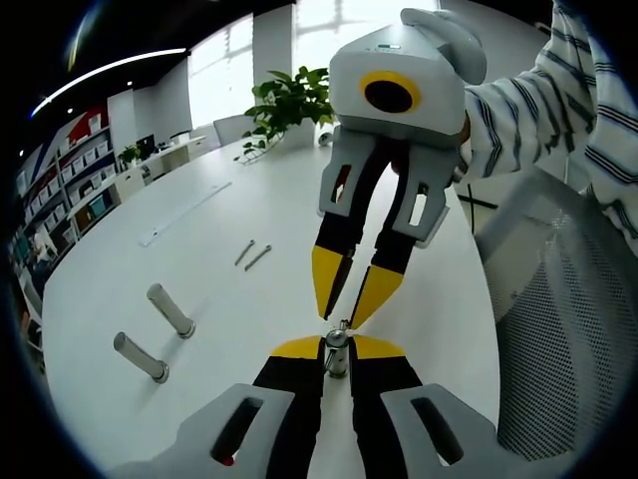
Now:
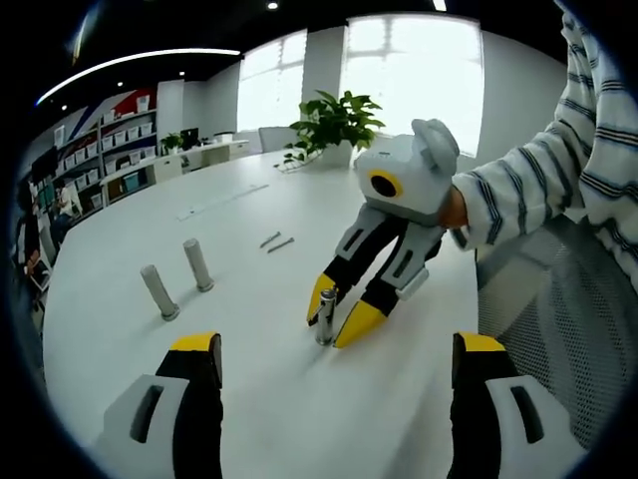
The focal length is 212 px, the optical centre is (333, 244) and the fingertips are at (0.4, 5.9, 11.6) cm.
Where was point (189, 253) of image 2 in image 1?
[156, 303]
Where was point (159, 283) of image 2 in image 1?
[134, 347]
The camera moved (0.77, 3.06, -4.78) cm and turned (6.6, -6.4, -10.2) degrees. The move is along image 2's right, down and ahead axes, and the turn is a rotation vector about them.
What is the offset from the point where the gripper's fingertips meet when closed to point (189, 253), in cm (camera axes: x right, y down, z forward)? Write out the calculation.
Match in image 1: (156, 303)
Lens distortion: too large to triangulate
Depth by eye ≈ 19.7 cm
Right of the camera ≈ -16.0 cm
Down from the camera ≈ 1.1 cm
From the fingertips = (right, down, depth) - fingertips = (-16.0, 1.1, 19.7) - (0.4, 5.9, 11.6) = (-16.4, -4.8, 8.1) cm
Between the fingers? no
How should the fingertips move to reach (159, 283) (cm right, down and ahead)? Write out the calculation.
Match in image 1: (134, 347)
Lens distortion: too large to triangulate
Depth by eye ≈ 16.2 cm
Right of the camera ≈ -18.1 cm
Down from the camera ≈ 4.0 cm
From the fingertips = (right, down, depth) - fingertips = (-18.1, 4.0, 16.2) - (0.4, 5.9, 11.6) = (-18.5, -1.9, 4.6) cm
Between the fingers? no
